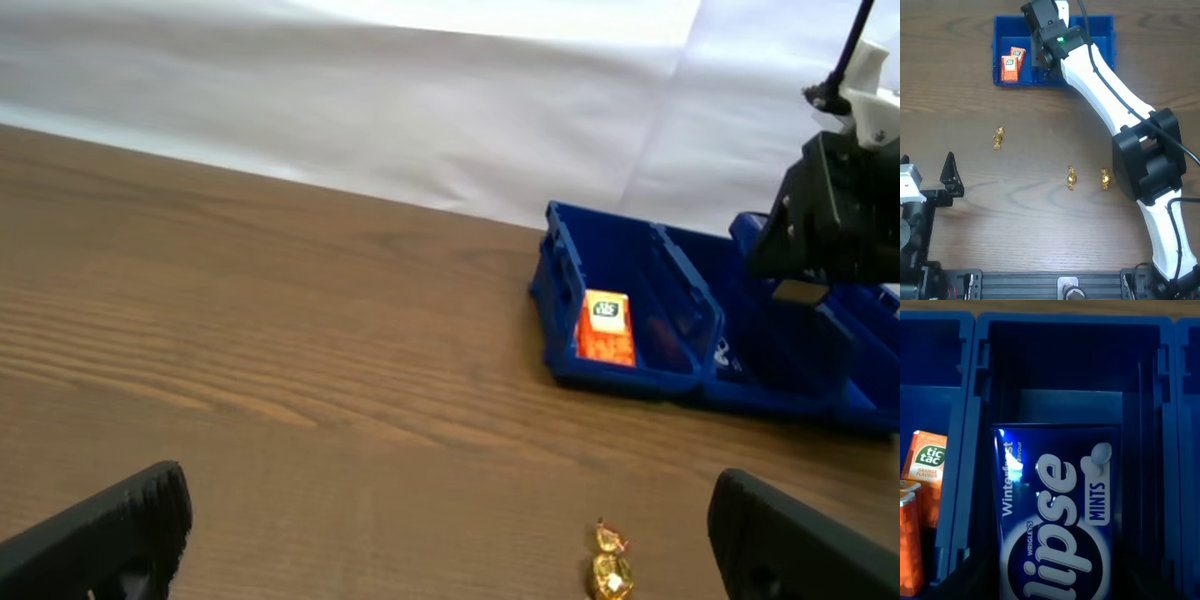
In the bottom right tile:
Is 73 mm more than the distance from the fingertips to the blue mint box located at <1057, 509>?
yes
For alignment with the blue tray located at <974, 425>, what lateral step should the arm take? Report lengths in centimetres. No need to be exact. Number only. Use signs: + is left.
4
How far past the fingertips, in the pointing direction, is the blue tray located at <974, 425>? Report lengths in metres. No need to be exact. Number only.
0.04
